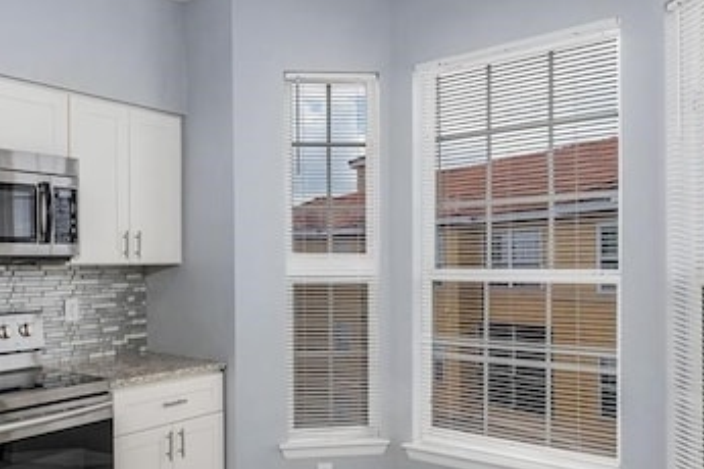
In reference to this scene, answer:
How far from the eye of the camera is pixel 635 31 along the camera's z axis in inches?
101

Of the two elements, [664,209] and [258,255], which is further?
[258,255]

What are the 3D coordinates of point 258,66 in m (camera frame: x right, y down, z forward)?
(-0.46, -0.80, 3.16)

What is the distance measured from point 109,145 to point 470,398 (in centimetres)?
204

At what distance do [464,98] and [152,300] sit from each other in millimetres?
1899

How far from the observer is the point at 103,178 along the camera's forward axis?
117 inches

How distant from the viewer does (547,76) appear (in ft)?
9.28

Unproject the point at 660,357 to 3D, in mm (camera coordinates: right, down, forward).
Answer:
(1146, 465, 2467)

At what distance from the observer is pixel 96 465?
246 cm

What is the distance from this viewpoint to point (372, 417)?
318cm

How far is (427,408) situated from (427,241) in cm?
80

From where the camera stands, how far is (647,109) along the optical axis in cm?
253

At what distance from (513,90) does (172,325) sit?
2.01m

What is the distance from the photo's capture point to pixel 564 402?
2.75m

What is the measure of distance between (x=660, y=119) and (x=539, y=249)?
68 centimetres

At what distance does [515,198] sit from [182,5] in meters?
1.96

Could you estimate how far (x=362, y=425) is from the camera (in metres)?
3.20

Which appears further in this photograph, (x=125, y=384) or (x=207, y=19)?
(x=207, y=19)

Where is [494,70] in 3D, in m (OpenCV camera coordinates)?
(0.63, -0.73, 2.97)

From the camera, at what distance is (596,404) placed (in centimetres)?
267
